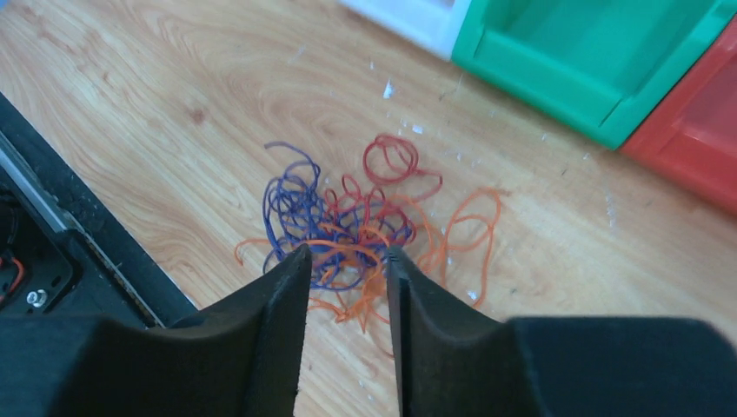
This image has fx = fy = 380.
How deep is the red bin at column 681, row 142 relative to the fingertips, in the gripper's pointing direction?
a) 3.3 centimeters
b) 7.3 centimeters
b
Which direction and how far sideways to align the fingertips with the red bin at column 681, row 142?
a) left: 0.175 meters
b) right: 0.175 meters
b
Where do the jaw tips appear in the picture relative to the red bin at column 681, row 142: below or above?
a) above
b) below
b
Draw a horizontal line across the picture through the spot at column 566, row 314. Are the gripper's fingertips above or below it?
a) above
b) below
a
